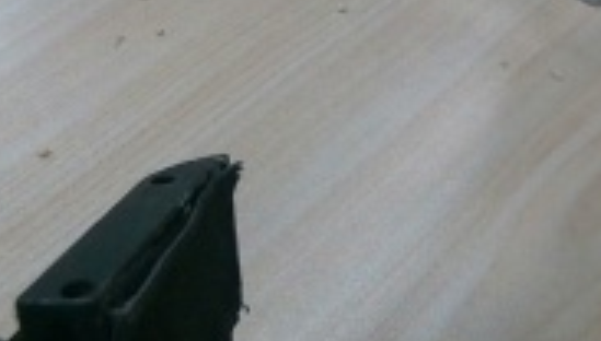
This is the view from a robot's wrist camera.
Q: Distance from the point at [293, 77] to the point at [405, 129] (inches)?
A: About 1.2 inches apart.
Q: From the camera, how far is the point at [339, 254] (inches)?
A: It's 5.7 inches away.
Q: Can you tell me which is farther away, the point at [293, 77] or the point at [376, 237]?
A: That's the point at [293, 77].
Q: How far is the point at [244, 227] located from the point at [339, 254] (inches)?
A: The distance is about 0.8 inches.
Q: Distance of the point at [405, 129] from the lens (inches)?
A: It's 6.3 inches away.
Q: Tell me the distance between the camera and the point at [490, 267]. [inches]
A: Close to 5.5 inches.
